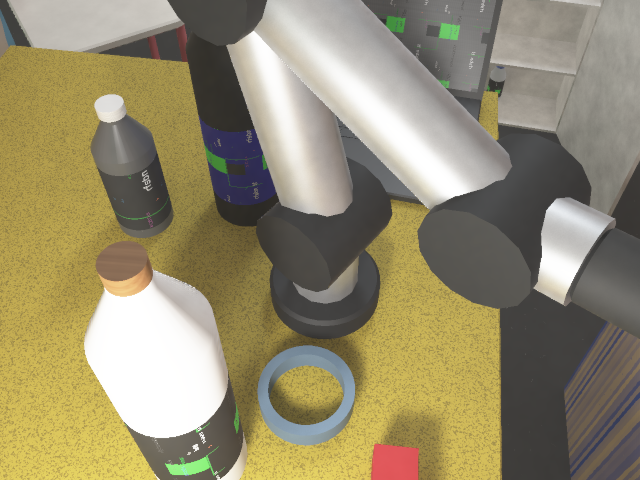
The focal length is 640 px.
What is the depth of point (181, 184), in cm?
84.9
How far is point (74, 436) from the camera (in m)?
0.63
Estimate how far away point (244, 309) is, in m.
0.72
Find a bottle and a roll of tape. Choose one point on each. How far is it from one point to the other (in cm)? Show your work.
Bottle: at (130, 170), depth ≈ 70.4 cm
Roll of tape: at (306, 359), depth ≈ 66.8 cm
Offset in the image plane ≈ 27.9 cm
Depth offset = 70.4 - 66.8 = 3.6 cm
Distance = √(offset in the image plane² + depth offset²) = √(27.9² + 3.6²) = 28.1 cm
